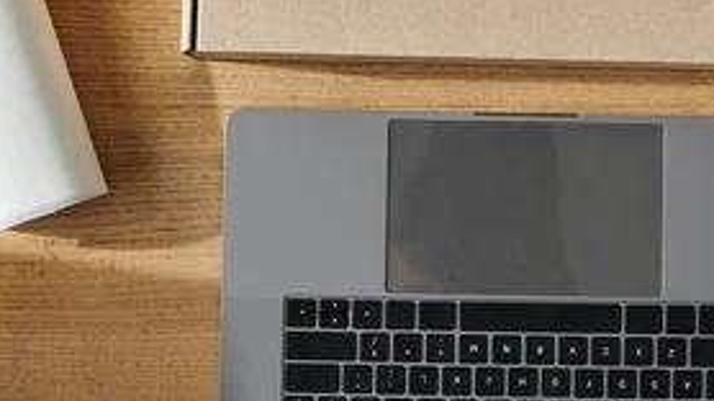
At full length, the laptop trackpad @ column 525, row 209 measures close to 15.8 centimeters.
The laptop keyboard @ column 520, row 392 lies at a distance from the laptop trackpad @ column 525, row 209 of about 10.6 centimeters.
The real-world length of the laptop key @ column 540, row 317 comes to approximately 9.3 centimeters.
